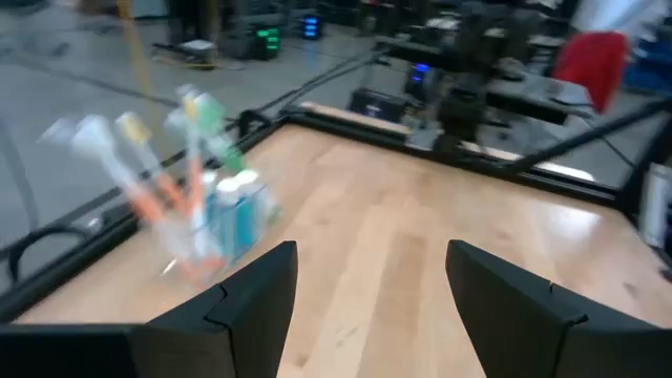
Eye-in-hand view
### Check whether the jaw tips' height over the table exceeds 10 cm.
Yep.

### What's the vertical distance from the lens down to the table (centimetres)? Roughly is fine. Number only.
30

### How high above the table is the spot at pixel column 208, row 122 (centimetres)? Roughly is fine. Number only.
15

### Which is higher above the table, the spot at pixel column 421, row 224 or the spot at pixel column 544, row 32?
spot at pixel column 544, row 32

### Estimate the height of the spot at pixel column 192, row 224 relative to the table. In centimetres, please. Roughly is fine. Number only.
7

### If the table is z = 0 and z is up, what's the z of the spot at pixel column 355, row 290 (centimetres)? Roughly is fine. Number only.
0

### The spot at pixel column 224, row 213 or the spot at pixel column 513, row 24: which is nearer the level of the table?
spot at pixel column 224, row 213

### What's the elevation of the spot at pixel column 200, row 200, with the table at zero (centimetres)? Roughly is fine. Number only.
8

